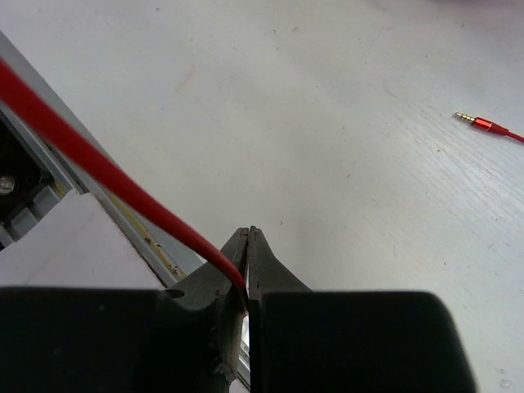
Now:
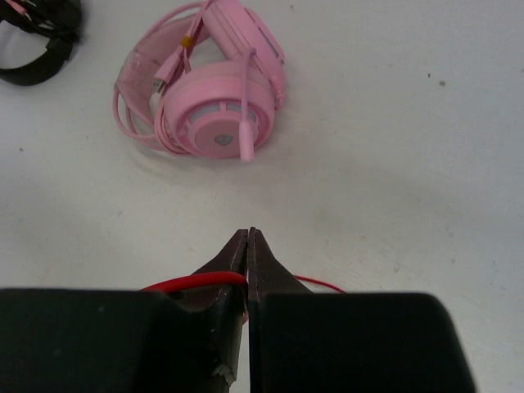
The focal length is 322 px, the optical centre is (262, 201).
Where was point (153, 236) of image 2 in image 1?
[338, 65]
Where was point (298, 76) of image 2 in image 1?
out of view
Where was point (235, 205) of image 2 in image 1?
[459, 53]
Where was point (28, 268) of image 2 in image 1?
[162, 67]
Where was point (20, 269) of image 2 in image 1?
[152, 67]
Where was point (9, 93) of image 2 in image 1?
out of view
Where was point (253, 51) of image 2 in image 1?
out of view
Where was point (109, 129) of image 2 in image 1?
out of view
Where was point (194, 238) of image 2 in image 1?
[395, 80]
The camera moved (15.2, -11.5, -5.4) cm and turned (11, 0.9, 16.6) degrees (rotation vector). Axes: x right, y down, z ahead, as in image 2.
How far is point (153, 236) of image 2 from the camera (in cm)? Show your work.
Same point in image 1: (338, 65)
Lens distortion: small
Without the rotation = (338, 65) rotated by (-11, -0.9, -16.6) degrees = (297, 119)
Parallax in x = 297 - 153 = 144 px
Pixels from centre = 297 - 262 = 35 px
Depth = (focal length * move right - pixels from centre * move ahead) / parallax = (322 * 15.2 - 35 * (-5.4)) / 144 = (4894.4 - (-189)) / 144 = 5083.4 / 144 = 35.3 cm
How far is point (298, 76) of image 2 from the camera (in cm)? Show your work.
Same point in image 1: out of view, so can't triangulate
Estimated depth: about 37.1 cm
